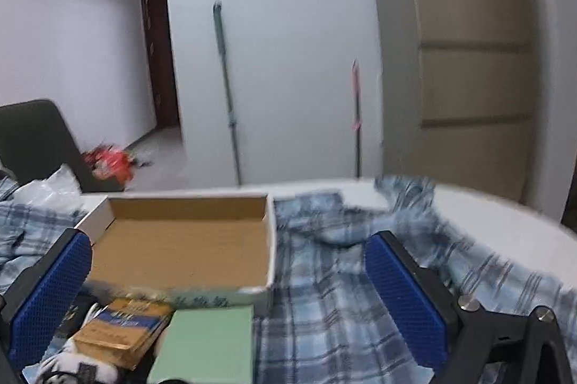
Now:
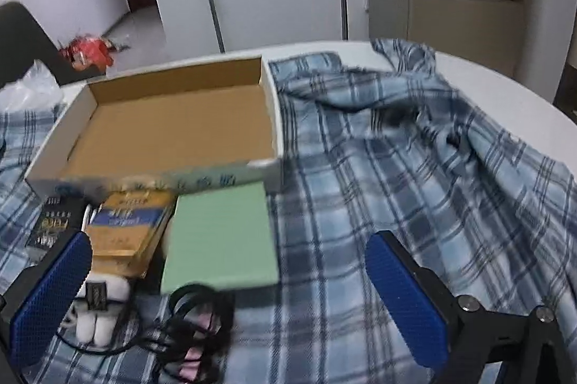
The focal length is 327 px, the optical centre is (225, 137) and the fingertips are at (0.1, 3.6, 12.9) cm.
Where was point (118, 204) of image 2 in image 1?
[121, 308]
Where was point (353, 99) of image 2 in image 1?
[346, 237]
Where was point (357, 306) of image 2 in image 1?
out of view
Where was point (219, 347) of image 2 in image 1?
out of view
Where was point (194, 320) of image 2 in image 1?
out of view
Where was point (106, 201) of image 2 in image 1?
[111, 304]
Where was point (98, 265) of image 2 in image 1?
[95, 352]
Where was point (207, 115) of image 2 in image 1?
[211, 244]
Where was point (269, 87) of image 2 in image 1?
[269, 224]
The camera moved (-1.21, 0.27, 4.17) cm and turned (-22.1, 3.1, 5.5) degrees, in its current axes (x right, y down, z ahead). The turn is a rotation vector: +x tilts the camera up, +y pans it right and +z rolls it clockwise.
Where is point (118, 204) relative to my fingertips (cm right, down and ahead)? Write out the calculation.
Match in image 1: (121, 308)
Lens distortion: too large to triangulate
Depth: about 25.1 cm
Right of the camera: about -8.6 cm
Down from the camera: about 5.4 cm
From the fingertips = (right, down, depth) - fingertips = (-8.6, 5.4, 25.1) - (0.1, 3.6, 12.9) = (-8.7, 1.8, 12.2) cm
Would the fingertips close on that exact spot? no
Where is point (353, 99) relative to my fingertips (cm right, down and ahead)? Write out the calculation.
Match in image 1: (346, 237)
Lens distortion: too large to triangulate
Depth: about 32.6 cm
Right of the camera: about 13.6 cm
Down from the camera: about -4.0 cm
From the fingertips = (right, down, depth) - fingertips = (13.6, -4.0, 32.6) - (0.1, 3.6, 12.9) = (13.5, -7.6, 19.7) cm
Would the fingertips close on that exact spot? no
